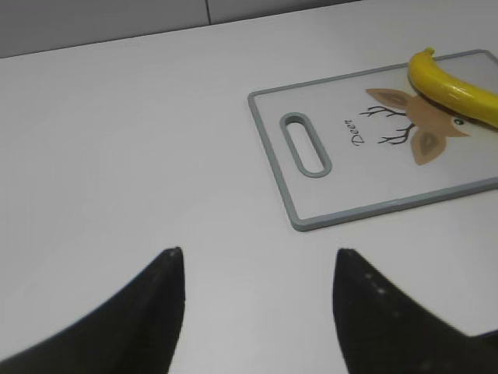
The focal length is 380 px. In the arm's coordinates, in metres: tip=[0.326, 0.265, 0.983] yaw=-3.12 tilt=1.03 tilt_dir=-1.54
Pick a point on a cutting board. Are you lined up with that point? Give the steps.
Cutting board: pixel (327, 195)
Where the gripper would land if lowered vertically: below the image
Error right in the image ≈ 0.075 m
Error up in the image ≈ 0.189 m
Image right, in the arm's axes = (cos(yaw), sin(yaw)) = (cos(-3.12), sin(-3.12)) = (-1.000, -0.022)
Image up, in the arm's axes = (-sin(yaw), cos(yaw)) = (0.022, -1.000)
Move = error right × image right + error up × image up = 0.075 × (-1.000, -0.022) + 0.189 × (0.022, -1.000) = (-0.071, -0.191) m
Target = tip + move = (0.326, 0.265) + (-0.071, -0.191) = (0.255, 0.074) m
Distance to move = √((-0.071)² + (-0.191)²) = 0.204 m
Lined up (within 0.02 m)? 0.204 ≥ 0.02, so no
